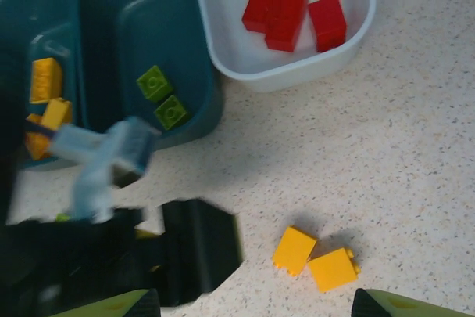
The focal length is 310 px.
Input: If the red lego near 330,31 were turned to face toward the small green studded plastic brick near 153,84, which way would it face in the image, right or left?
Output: Left
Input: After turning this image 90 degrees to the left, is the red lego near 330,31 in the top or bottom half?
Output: Top
